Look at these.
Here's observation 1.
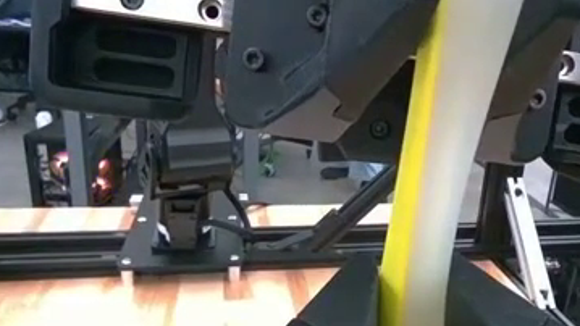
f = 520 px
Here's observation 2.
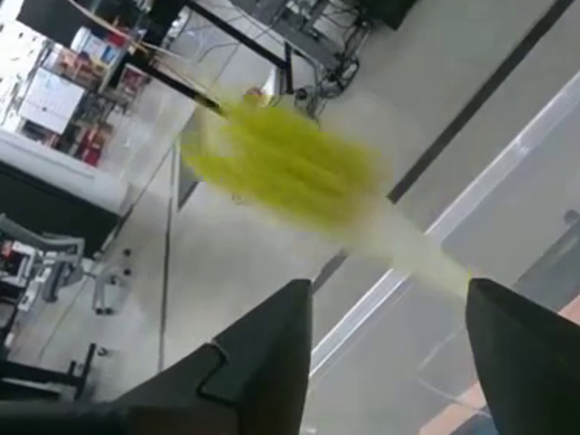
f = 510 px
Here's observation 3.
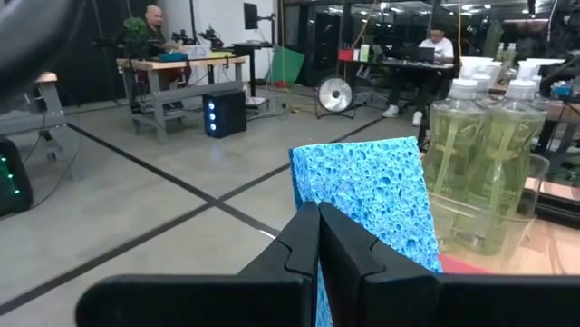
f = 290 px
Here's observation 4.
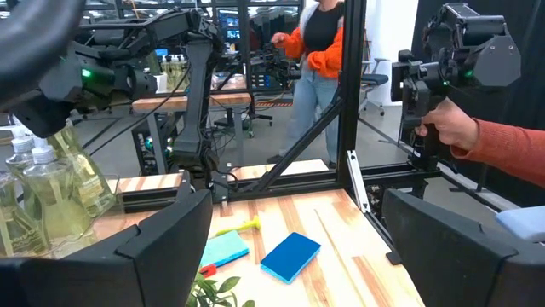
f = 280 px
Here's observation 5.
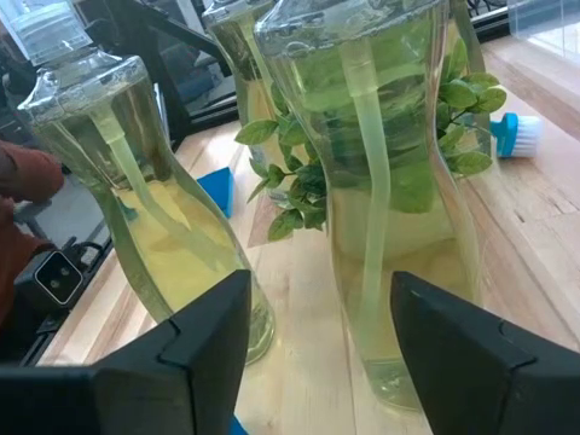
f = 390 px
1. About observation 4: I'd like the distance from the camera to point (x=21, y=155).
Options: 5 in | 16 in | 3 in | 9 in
16 in
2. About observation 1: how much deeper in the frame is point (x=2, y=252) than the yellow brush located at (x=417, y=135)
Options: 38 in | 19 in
19 in
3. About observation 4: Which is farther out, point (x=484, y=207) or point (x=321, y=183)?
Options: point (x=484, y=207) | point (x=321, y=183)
point (x=484, y=207)
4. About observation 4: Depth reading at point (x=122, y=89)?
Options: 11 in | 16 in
16 in
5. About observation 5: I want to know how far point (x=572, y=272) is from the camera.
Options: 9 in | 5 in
9 in
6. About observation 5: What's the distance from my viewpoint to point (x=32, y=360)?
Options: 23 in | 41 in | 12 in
12 in
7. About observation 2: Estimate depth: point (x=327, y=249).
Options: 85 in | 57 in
85 in
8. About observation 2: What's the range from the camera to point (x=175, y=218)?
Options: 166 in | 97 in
166 in
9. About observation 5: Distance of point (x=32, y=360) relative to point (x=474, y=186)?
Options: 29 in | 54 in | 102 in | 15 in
15 in
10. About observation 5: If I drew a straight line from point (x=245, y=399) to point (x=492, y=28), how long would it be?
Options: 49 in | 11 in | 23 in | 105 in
23 in
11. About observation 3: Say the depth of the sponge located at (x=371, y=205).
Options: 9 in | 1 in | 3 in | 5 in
5 in
